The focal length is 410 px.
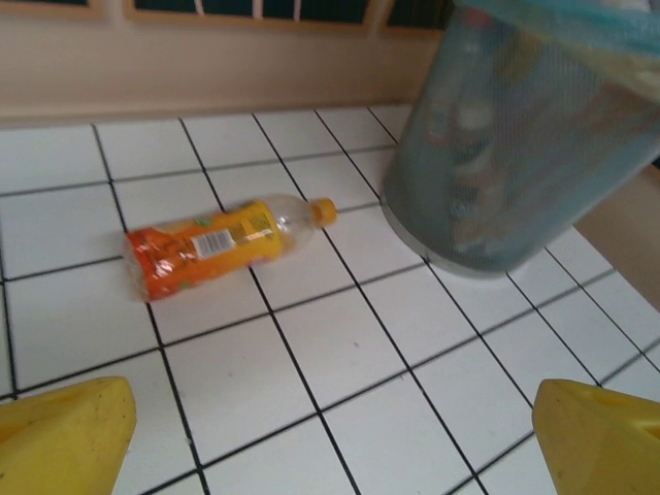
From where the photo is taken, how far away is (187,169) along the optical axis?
0.47 metres

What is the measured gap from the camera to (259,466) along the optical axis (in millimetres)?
300

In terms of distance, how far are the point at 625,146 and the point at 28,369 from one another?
486 mm

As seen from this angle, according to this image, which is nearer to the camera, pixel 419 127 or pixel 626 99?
pixel 626 99

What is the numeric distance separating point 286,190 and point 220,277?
0.15m

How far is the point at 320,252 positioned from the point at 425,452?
0.22 m

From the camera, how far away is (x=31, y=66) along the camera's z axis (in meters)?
0.43

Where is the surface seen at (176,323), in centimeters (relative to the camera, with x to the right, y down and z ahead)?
(-13.1, 6.3, 35.2)

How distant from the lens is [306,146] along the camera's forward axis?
555 mm

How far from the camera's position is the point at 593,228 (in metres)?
0.65

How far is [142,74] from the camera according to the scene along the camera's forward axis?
0.50 metres

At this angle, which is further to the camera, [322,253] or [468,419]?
[322,253]

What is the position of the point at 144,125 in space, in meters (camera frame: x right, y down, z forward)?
(-0.223, -0.152, 0.494)

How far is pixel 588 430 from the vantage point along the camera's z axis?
0.249 feet

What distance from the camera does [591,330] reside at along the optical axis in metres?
0.48

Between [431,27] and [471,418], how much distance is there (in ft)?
1.93
